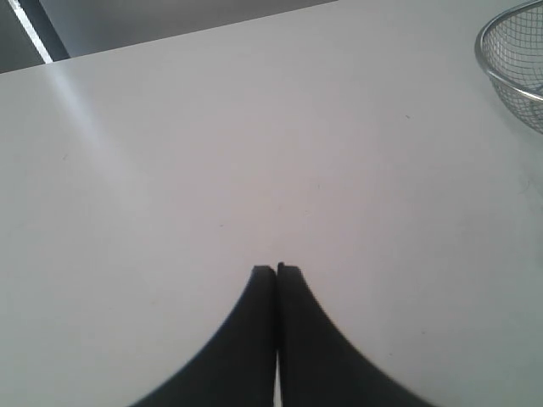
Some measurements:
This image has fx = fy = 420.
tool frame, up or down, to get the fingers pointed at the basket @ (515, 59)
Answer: up
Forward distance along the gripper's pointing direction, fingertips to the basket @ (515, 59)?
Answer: roughly 32.2 cm
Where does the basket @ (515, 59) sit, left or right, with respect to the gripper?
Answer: right
